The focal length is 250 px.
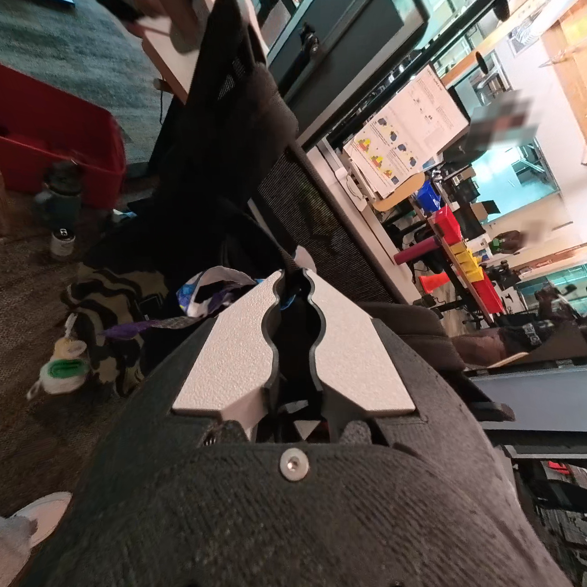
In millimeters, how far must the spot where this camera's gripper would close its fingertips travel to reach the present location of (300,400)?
196

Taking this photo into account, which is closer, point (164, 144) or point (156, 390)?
point (156, 390)

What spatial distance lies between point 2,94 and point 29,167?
0.30m

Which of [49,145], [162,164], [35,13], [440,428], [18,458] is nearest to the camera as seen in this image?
[440,428]

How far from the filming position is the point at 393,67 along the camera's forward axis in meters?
0.42

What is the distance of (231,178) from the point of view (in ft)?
0.70

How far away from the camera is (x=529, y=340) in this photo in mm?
1336

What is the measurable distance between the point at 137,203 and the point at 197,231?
1.16 m

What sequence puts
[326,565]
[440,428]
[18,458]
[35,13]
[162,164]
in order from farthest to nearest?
1. [35,13]
2. [18,458]
3. [162,164]
4. [440,428]
5. [326,565]

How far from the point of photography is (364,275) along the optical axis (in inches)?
9.54

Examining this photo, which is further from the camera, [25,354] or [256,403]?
[25,354]

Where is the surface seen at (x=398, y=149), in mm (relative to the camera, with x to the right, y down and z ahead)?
(437, -603, 1029)

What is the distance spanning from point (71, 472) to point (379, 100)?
195.7 cm

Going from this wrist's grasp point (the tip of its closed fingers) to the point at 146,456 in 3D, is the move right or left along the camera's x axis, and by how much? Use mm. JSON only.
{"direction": "left", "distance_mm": 32}

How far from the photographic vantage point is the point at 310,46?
45.9cm

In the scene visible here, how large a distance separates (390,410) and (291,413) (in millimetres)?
410

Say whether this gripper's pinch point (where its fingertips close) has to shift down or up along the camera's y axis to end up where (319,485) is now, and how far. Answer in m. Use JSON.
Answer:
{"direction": "down", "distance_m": 0.051}

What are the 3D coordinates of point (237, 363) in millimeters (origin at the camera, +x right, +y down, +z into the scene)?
(-17, 21, 76)

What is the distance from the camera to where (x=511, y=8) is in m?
3.79

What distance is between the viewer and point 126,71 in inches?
58.08

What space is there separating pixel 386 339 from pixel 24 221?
1.33m

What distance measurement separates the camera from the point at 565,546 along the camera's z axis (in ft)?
11.78

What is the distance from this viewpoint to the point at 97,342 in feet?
1.48

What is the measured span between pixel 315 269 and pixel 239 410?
7.06 inches

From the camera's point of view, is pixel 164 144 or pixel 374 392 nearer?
pixel 374 392

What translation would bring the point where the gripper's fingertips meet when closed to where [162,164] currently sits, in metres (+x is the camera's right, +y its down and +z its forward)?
(-0.139, -0.123, 0.110)

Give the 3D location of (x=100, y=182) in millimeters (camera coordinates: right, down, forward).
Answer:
(-739, -427, 944)
